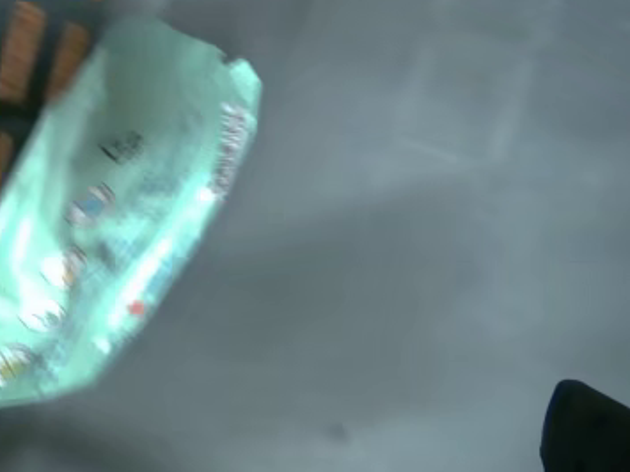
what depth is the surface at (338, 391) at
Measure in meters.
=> approx. 0.205 meters
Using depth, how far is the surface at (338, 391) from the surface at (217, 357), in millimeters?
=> approx. 44 millimeters
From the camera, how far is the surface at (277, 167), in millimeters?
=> approx. 197 millimeters
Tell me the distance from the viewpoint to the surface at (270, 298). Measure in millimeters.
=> approx. 203 millimeters
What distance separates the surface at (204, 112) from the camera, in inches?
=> approx. 6.7 inches
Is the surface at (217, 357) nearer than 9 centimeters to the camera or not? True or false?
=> false
